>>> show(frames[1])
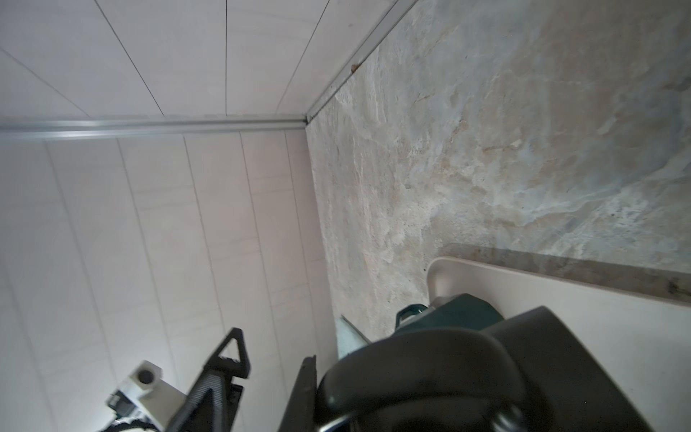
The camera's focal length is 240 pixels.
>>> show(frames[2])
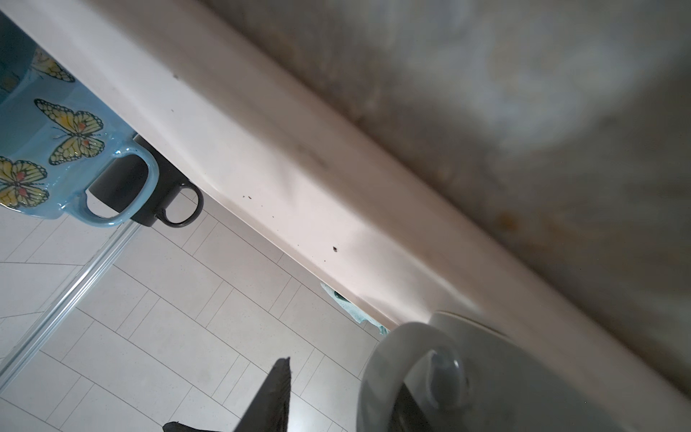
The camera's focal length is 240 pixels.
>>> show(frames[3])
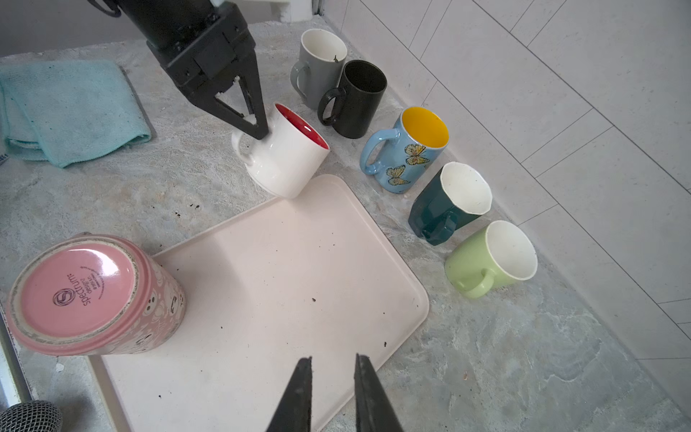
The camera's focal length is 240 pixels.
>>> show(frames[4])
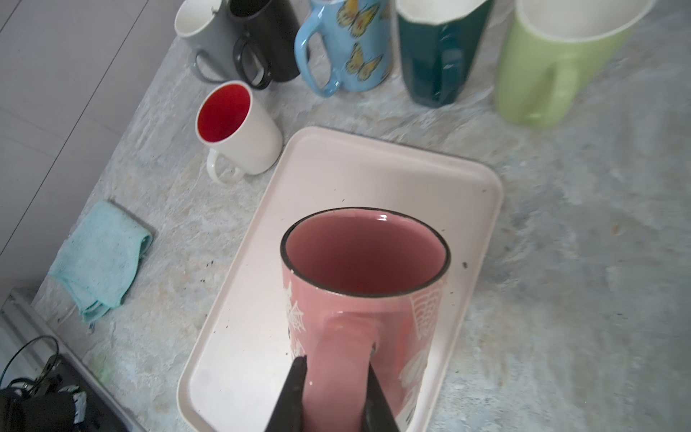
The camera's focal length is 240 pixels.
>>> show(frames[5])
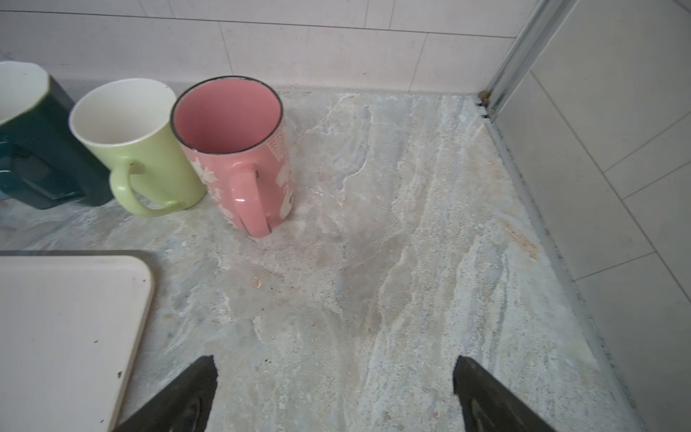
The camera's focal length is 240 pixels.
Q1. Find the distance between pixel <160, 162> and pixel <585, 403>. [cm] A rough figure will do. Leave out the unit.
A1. 44

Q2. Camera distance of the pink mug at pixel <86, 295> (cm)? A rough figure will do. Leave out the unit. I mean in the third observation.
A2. 18

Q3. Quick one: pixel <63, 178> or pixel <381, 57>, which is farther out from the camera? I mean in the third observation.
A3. pixel <381, 57>

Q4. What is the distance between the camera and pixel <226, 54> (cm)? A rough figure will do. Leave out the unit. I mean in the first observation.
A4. 38

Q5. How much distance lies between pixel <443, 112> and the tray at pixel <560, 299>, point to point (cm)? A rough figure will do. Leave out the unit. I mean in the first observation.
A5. 20

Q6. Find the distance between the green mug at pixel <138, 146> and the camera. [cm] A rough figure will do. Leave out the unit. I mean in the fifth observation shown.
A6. 19

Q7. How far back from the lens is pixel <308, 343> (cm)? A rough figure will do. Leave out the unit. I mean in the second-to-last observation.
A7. 11

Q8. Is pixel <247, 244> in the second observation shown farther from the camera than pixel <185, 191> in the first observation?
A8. Yes

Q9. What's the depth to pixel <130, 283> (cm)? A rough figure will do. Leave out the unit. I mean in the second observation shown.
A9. 68

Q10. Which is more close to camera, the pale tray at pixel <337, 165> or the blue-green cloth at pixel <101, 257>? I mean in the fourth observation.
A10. pale tray

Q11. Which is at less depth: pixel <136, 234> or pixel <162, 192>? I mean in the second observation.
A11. pixel <162, 192>

